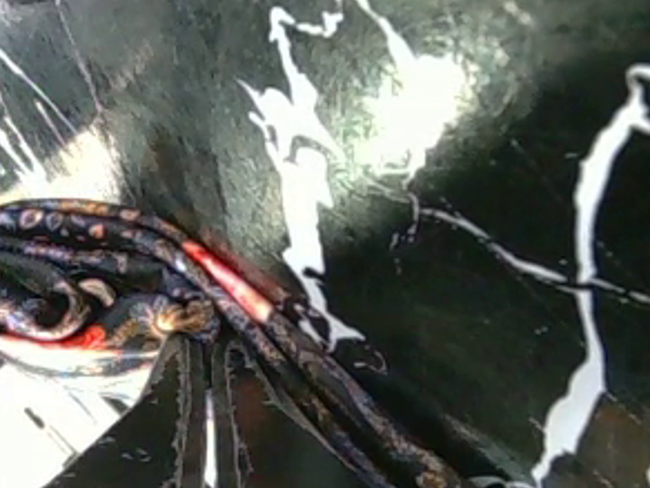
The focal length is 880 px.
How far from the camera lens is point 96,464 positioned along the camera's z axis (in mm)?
86

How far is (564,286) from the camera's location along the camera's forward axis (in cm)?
7.3

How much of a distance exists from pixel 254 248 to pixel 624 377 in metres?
0.056

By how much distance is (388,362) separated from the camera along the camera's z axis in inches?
4.39

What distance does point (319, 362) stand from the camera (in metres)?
0.128

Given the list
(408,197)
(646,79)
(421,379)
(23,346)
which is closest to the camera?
(646,79)

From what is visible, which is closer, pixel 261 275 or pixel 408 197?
pixel 408 197

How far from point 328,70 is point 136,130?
52mm

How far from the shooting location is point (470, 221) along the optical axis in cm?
7.7

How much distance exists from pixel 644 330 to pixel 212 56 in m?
0.048

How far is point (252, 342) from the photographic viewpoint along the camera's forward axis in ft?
0.444

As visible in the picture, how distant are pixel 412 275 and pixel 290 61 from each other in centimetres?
2.6

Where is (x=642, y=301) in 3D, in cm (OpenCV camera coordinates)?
(2.3, 0.4, 6.8)

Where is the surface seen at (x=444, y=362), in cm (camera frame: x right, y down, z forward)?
(1.3, 1.3, 10.0)

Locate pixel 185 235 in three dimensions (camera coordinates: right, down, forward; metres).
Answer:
(-0.022, -0.001, 0.137)

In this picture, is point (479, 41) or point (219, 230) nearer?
point (479, 41)

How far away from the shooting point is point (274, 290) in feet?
0.410

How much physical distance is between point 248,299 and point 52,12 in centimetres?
5.1

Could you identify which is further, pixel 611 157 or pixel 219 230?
pixel 219 230

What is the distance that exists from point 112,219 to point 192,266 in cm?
1.7

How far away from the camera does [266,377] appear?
122 mm

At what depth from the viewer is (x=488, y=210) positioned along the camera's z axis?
7.3 cm

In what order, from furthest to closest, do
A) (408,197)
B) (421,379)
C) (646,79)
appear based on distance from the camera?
(421,379)
(408,197)
(646,79)
